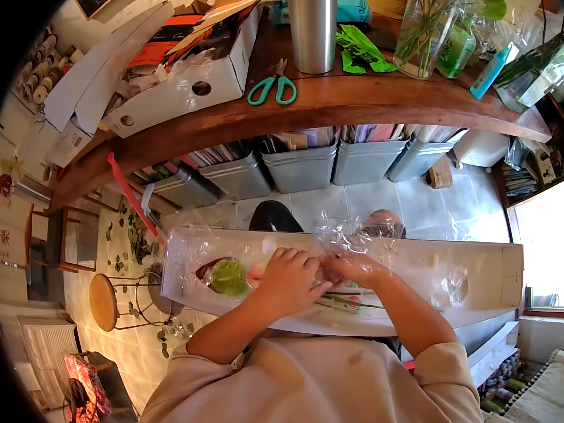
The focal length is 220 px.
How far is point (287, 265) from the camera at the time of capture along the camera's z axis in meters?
0.369

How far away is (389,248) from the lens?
39.7 cm

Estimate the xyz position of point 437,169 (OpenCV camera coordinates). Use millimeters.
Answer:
(904, -265, 1023)

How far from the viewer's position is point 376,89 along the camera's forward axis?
1.312 ft

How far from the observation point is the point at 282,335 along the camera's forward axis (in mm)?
412

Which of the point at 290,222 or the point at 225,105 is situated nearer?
the point at 225,105

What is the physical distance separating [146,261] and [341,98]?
5.414 feet

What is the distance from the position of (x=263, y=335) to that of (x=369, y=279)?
0.259 m

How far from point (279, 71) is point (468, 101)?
1.735 ft

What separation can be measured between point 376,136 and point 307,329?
2.164 feet

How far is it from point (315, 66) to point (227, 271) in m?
0.532

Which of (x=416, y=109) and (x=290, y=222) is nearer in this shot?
(x=416, y=109)

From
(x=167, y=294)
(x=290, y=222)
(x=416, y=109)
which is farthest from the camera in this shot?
(x=290, y=222)

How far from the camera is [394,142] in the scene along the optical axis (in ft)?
2.439

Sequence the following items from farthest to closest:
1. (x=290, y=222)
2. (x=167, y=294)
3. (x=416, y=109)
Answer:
(x=290, y=222)
(x=167, y=294)
(x=416, y=109)

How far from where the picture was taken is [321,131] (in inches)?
27.88

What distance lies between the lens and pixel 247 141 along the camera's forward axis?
2.351ft

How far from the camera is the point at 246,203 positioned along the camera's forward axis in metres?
1.288

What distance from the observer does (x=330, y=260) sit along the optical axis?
0.432m

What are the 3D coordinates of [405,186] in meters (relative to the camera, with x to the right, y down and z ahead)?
(0.704, -0.153, 1.097)

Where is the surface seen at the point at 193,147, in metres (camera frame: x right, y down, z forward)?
(-0.212, -0.151, 0.471)

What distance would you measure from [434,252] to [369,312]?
8.86 inches
